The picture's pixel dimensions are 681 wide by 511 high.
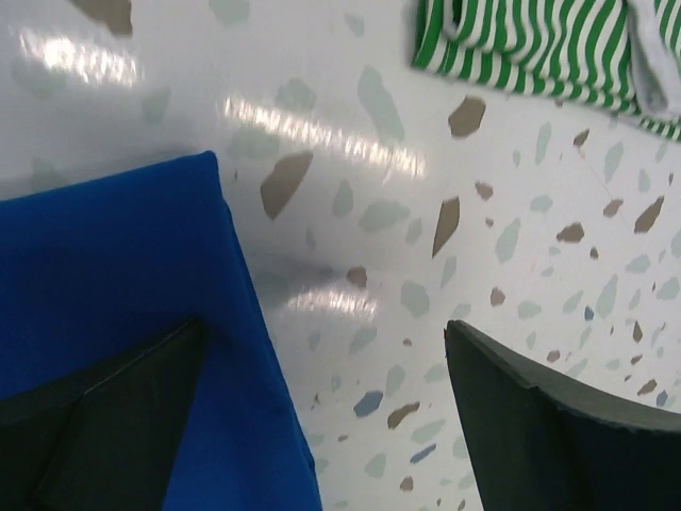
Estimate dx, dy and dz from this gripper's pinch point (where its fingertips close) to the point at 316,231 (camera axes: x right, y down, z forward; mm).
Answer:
(-4, -35, 11)

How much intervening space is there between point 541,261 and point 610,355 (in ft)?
0.33

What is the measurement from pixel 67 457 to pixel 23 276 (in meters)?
0.07

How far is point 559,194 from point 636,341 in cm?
13.5

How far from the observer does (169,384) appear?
11.6 cm

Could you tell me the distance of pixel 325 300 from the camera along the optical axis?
6.70 inches

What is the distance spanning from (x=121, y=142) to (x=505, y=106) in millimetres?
147

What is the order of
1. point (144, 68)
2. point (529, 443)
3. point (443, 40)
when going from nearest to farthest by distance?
point (529, 443)
point (144, 68)
point (443, 40)

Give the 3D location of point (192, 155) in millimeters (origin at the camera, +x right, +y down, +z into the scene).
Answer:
(-50, -33, 133)

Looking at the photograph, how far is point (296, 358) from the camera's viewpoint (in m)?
0.17

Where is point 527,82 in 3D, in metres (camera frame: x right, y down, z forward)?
(0.073, -0.072, 0.168)

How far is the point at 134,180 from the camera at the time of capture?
125 mm

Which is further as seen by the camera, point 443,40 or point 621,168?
point 621,168

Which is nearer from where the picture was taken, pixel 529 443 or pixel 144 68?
pixel 529 443

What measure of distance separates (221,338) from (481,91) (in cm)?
13.9

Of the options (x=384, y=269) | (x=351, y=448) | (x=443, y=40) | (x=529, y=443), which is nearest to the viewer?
(x=529, y=443)

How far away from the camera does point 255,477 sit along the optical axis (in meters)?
0.16

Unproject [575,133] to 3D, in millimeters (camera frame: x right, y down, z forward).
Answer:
(106, -59, 192)

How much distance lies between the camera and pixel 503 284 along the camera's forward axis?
205 mm

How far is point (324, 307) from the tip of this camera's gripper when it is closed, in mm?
23

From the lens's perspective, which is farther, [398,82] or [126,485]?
[398,82]

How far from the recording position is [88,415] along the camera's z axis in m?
0.08

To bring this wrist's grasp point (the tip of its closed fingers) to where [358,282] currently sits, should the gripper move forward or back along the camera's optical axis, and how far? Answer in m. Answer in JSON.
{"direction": "forward", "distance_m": 0.025}

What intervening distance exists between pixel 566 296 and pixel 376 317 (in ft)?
0.38

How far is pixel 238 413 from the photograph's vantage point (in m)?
0.15

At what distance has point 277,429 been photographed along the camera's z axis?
6.37 inches

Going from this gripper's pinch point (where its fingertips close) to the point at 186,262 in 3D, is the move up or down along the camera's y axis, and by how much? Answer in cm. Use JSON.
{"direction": "up", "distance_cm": 2.3}
